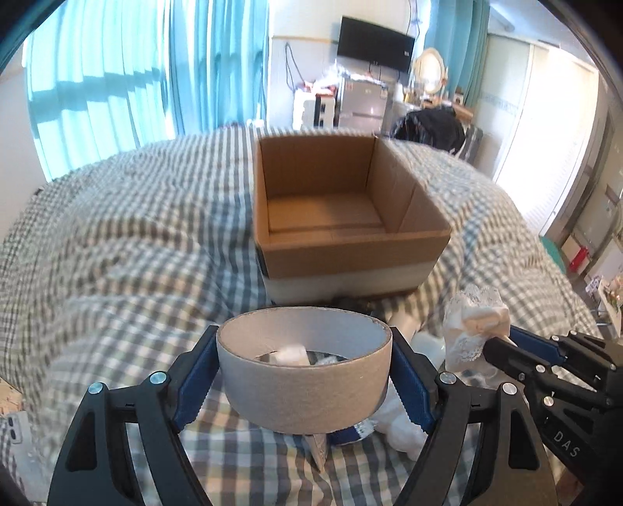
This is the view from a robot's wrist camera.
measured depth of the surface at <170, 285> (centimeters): 23
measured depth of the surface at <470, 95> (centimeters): 169
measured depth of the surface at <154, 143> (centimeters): 51
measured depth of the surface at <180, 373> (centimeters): 7
